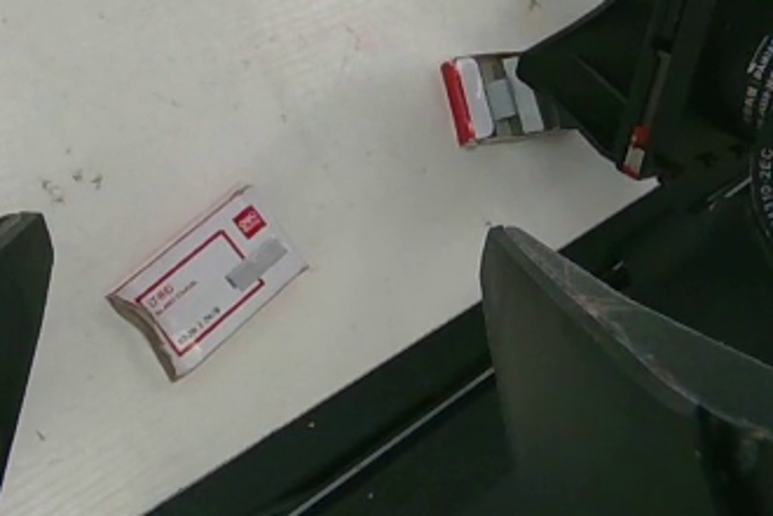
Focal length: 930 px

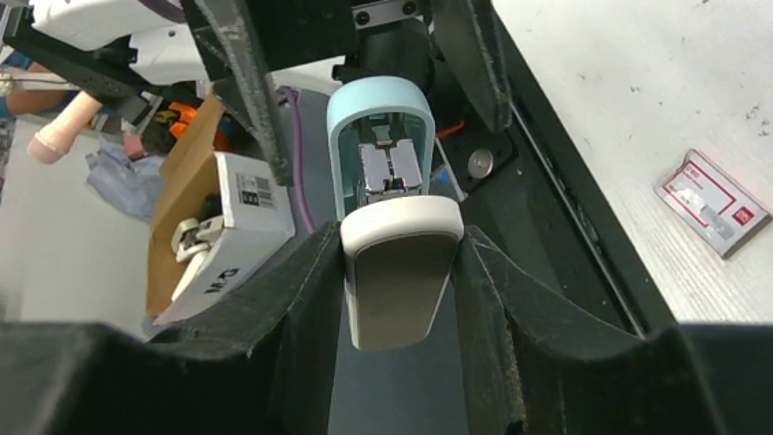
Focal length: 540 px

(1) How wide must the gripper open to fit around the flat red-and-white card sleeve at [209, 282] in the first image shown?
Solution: 4.0 centimetres
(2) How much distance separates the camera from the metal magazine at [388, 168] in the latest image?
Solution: 13.9 centimetres
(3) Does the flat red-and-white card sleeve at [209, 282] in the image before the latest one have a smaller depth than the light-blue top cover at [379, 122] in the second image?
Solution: no
